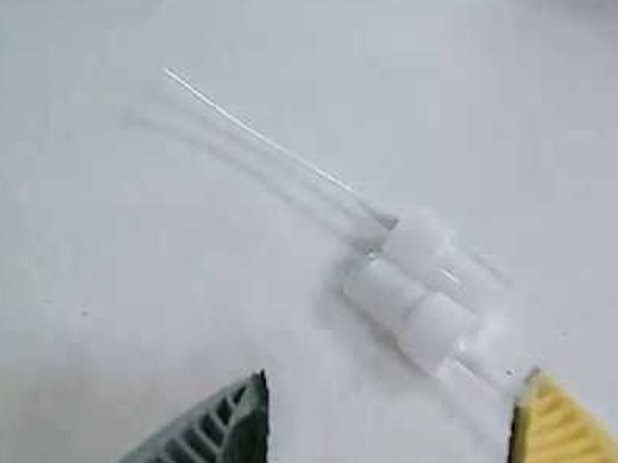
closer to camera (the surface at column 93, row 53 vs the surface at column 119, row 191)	The surface at column 119, row 191.
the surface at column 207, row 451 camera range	4 inches.
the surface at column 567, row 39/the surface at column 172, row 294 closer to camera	The surface at column 172, row 294.
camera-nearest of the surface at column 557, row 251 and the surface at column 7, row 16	The surface at column 557, row 251.
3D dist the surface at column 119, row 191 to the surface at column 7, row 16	4 inches.
